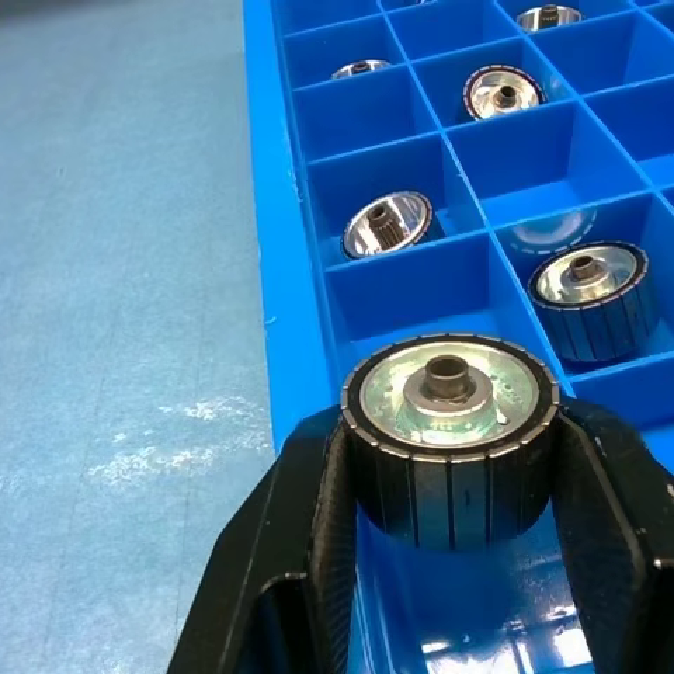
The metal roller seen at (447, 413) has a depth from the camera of 4 inches.
